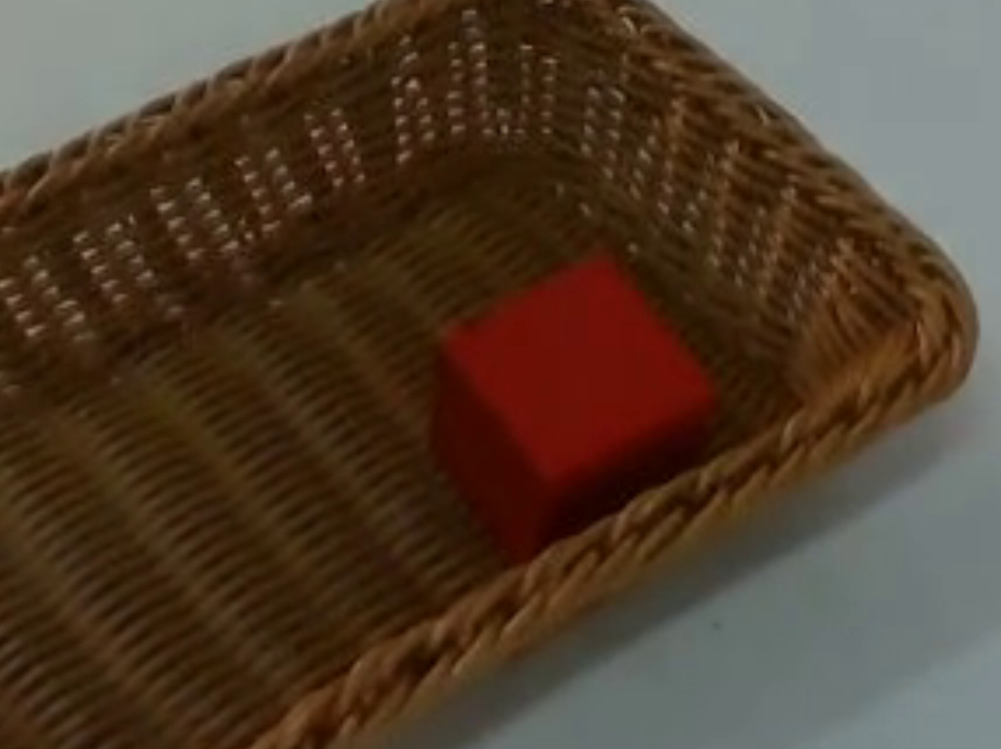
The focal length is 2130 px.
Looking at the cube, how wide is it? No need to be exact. ~3 inches.
